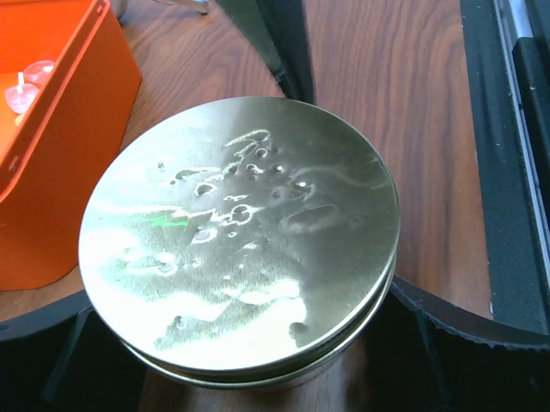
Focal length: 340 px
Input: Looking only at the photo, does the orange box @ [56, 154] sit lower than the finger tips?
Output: no
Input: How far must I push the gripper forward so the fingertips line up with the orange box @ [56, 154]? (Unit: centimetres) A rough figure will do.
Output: 4 cm
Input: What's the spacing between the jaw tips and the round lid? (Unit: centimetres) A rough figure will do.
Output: 7 cm
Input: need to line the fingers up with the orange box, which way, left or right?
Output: left
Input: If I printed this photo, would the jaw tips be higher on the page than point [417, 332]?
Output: yes
